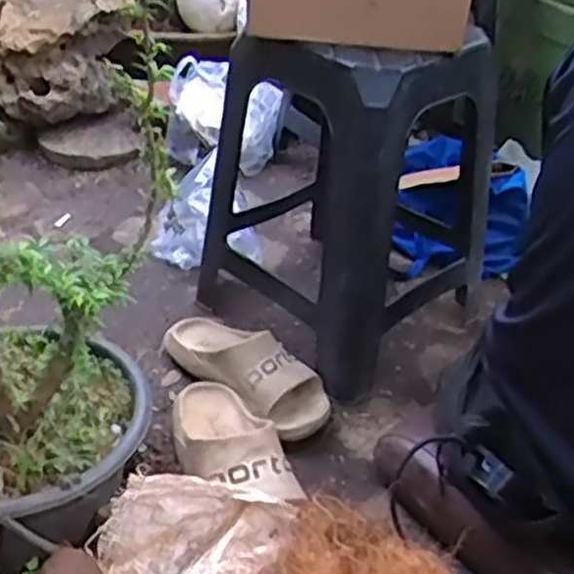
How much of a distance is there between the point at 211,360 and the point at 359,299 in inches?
8.75

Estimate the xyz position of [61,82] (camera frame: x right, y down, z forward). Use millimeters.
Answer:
(-497, -452, 1695)

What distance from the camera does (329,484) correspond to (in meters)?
0.93

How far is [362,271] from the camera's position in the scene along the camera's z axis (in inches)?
38.52

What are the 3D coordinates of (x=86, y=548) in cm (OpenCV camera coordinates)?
(-19.6, 25.7, 75.7)

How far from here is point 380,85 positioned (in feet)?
2.90

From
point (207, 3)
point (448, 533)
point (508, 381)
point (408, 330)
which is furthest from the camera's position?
point (207, 3)

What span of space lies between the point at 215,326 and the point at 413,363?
0.992 feet

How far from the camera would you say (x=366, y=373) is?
1.05 metres

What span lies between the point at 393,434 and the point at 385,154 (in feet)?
1.09

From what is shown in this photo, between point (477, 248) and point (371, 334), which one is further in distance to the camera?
point (477, 248)

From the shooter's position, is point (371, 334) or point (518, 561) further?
point (371, 334)

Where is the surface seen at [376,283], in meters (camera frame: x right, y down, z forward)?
(0.121, -0.005, 1.033)

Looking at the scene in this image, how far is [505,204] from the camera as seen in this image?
1.29 m

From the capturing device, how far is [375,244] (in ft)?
3.34

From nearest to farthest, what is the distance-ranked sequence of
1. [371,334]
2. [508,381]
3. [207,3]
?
[508,381]
[371,334]
[207,3]

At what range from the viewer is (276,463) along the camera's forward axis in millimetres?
853

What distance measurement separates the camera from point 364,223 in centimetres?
94.5

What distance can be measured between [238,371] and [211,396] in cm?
5.1

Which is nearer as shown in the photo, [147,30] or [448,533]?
[448,533]

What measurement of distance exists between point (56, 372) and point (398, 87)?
490mm

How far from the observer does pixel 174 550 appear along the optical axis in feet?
2.57

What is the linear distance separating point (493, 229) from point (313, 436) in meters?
0.52
